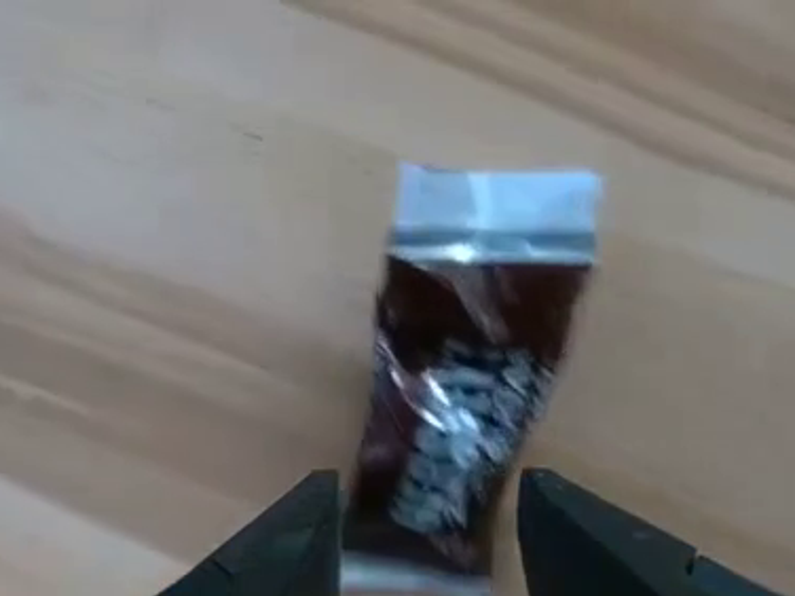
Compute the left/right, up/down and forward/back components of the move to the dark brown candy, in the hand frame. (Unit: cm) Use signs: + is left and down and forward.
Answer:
(-0.3, -1.2, +0.3)
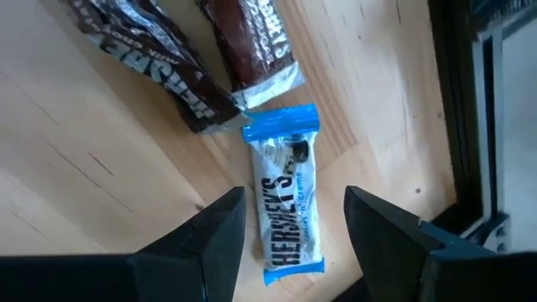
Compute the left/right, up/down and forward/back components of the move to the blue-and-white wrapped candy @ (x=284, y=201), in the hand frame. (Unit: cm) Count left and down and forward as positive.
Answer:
(+0.6, +0.9, +1.1)
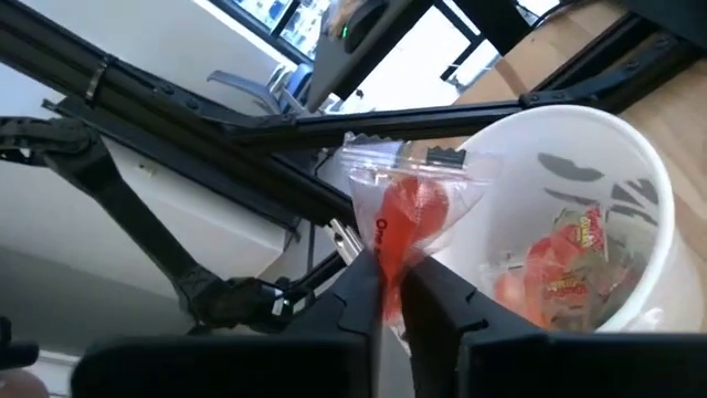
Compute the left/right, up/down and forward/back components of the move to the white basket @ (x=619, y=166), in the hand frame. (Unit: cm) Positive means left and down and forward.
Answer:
(-13.2, -0.3, +9.4)
